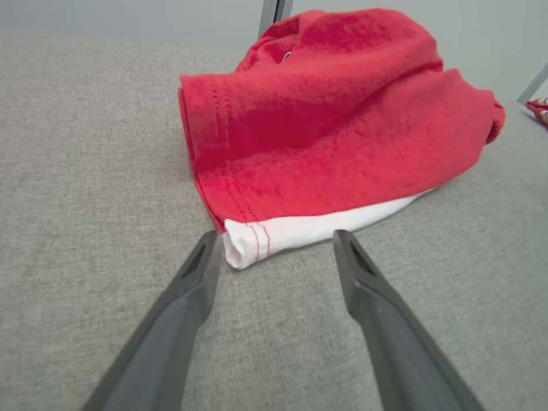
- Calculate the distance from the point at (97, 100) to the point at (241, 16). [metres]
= 0.48
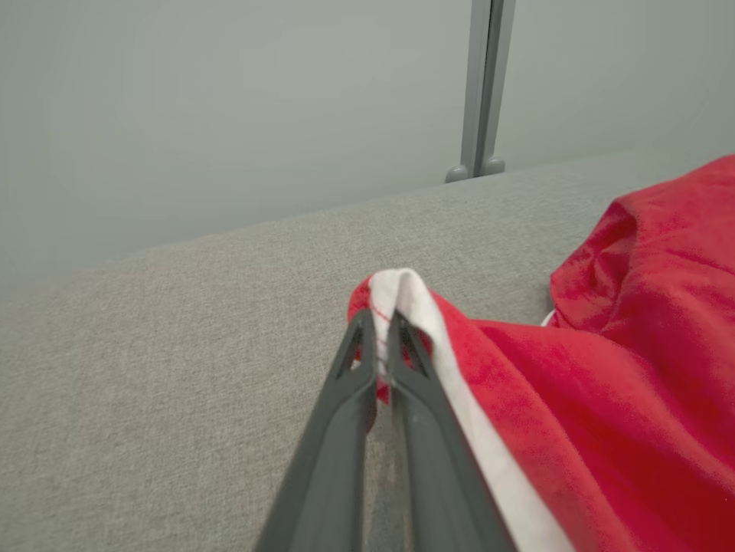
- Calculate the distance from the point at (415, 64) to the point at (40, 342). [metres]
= 0.48
